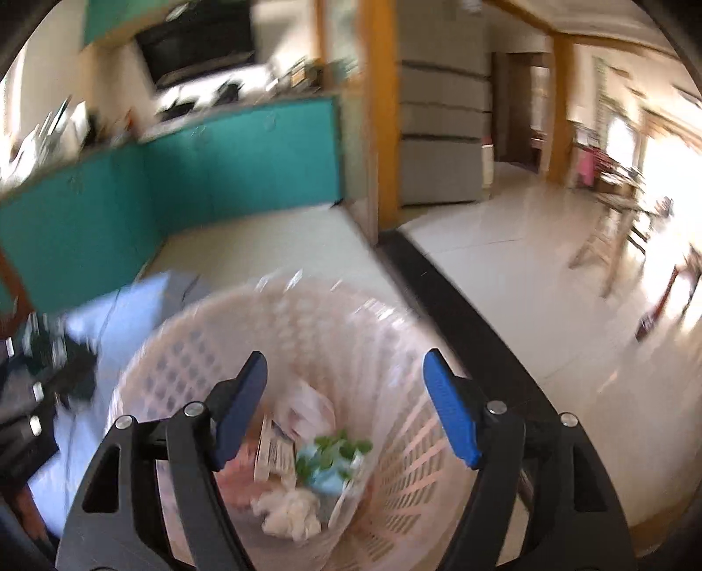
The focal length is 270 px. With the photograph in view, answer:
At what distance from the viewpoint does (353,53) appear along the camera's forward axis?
3.012 ft

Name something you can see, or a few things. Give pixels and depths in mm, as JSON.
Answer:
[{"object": "dark door threshold", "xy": [443, 290], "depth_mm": 983}, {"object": "basket", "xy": [408, 443], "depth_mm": 205}, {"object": "paper label", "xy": [271, 453], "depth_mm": 221}]

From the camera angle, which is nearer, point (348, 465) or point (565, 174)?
point (348, 465)

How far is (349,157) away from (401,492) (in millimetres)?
1496

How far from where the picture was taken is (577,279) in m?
1.036

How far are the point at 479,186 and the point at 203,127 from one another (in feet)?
6.274

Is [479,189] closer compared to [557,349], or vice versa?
[557,349]

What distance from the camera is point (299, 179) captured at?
158.4 centimetres

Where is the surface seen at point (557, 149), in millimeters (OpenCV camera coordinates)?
(2843, -1843, 2485)

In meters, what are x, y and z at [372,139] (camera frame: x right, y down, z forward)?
(0.101, -0.610, 1.004)

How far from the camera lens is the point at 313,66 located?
1423 mm

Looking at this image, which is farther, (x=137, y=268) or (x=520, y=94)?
(x=520, y=94)

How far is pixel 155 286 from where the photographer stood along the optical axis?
1.173 ft

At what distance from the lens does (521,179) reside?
2.652 meters

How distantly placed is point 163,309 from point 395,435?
335 mm

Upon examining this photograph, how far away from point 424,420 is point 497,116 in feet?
14.492

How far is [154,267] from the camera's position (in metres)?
1.264

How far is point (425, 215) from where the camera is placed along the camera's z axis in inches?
63.88
